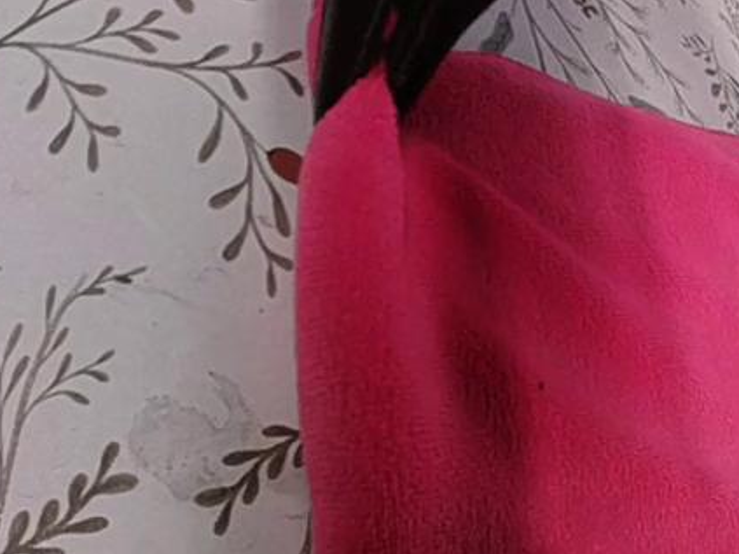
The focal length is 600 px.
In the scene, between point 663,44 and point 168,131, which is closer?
point 168,131

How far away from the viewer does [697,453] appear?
0.136 m

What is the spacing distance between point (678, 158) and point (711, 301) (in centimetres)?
4.9

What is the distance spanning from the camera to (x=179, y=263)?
0.108 m

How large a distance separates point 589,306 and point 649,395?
2.8 cm

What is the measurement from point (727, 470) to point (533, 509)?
0.074m

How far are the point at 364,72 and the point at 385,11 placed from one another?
0.014m

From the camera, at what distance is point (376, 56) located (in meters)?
0.103

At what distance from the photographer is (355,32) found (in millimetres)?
97

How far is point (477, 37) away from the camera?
0.535ft

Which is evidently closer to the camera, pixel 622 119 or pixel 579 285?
pixel 579 285

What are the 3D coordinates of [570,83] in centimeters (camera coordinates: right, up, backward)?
(6.3, 6.2, -17.5)

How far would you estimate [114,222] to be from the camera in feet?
0.345

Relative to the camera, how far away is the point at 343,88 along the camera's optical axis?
107 millimetres

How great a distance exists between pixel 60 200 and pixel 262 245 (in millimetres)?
41

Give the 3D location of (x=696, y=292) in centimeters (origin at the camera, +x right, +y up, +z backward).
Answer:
(9.7, -0.4, -15.8)

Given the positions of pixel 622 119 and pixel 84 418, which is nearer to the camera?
pixel 84 418

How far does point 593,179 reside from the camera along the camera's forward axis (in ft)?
0.503

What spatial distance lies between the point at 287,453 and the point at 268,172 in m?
0.056

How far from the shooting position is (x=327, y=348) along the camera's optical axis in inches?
3.86

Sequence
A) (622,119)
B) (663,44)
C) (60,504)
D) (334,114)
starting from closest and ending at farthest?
(60,504)
(334,114)
(622,119)
(663,44)

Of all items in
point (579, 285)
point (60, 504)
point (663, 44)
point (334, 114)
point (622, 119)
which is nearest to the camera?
point (60, 504)

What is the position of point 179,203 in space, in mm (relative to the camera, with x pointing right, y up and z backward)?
(-37, 14, -111)
